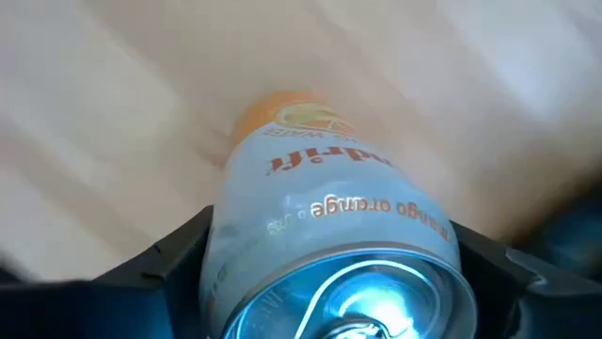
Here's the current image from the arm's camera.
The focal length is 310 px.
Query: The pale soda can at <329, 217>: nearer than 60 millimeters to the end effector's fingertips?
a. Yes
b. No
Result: a
